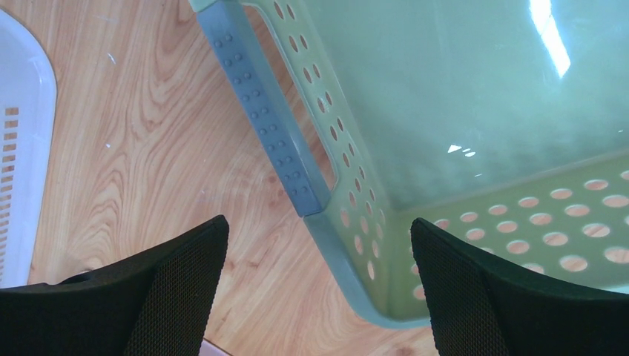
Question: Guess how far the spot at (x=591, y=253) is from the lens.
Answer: 13.3 cm

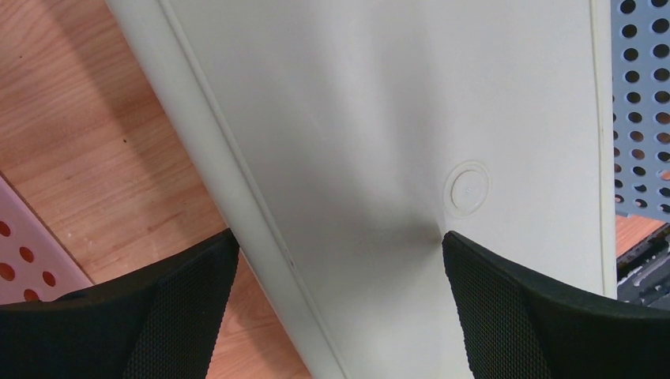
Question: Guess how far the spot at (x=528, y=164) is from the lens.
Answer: 15.9 cm

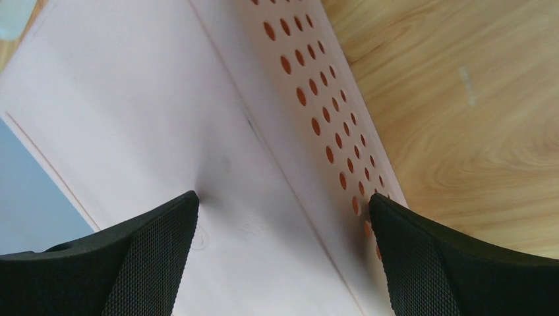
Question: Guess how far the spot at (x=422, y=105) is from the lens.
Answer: 16.4 cm

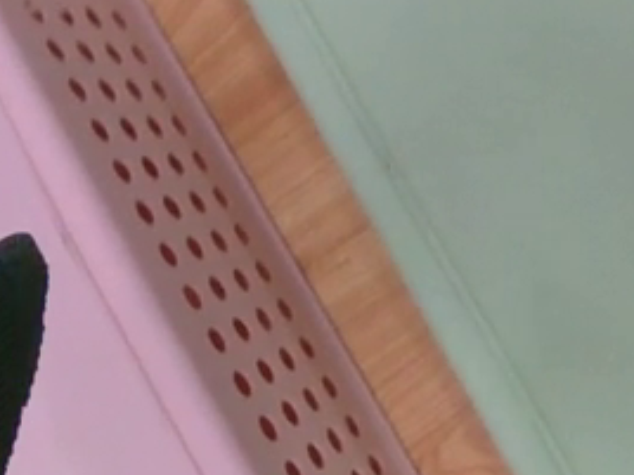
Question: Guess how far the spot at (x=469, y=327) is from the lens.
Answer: 25.9 cm

